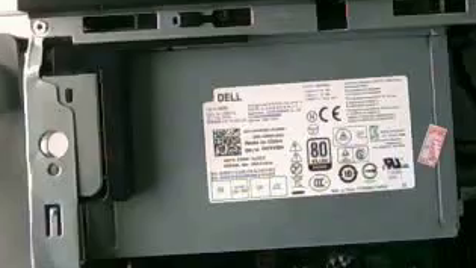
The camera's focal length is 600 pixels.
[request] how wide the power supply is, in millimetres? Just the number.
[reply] 77
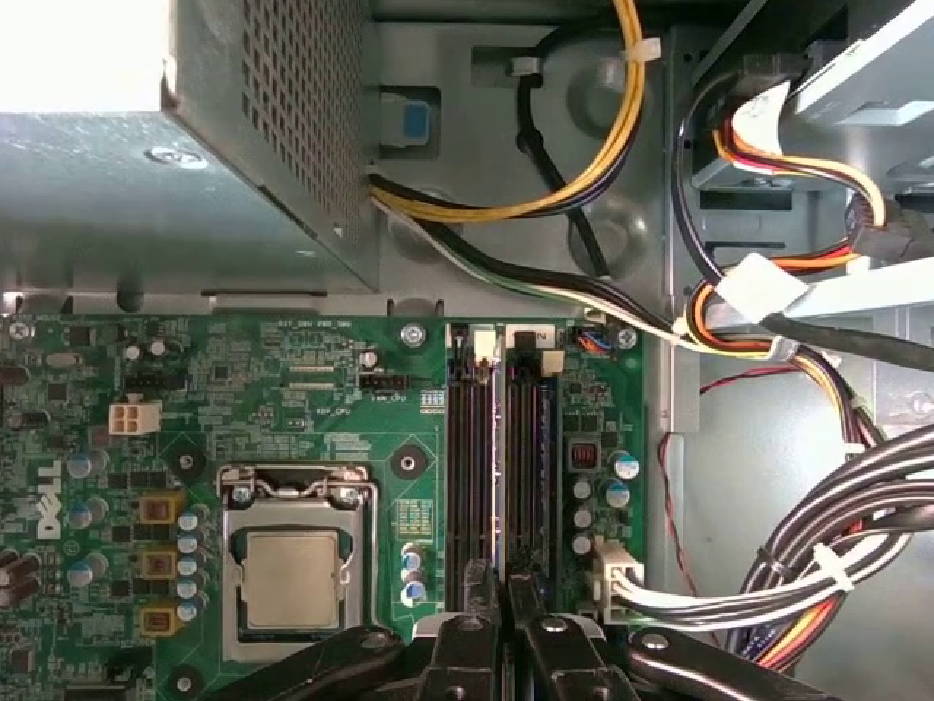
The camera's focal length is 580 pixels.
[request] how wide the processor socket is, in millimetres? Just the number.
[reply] 32
